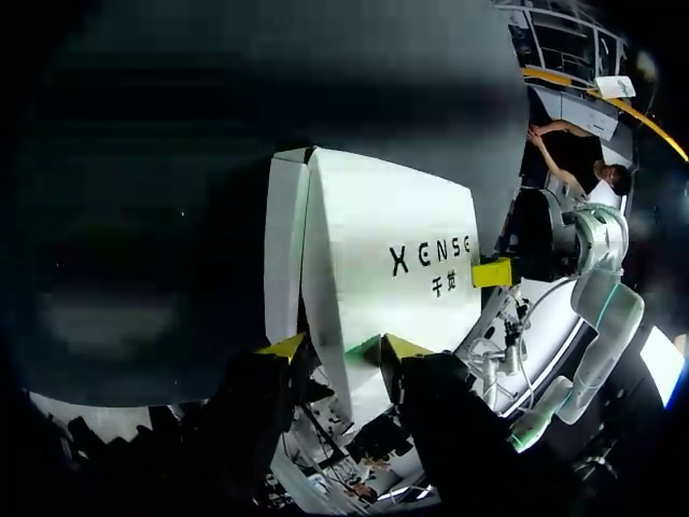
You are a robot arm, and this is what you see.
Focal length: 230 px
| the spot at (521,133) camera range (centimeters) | 42.8 |
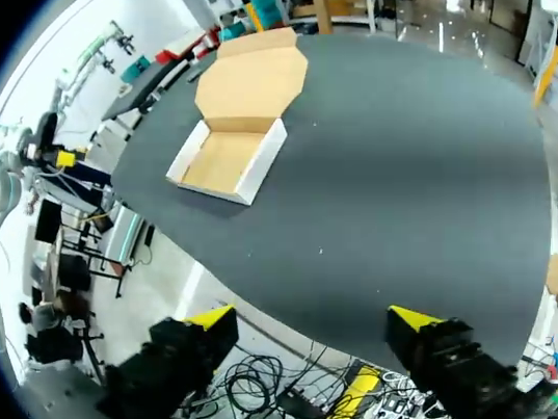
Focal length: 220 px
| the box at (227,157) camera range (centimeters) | 39.6 |
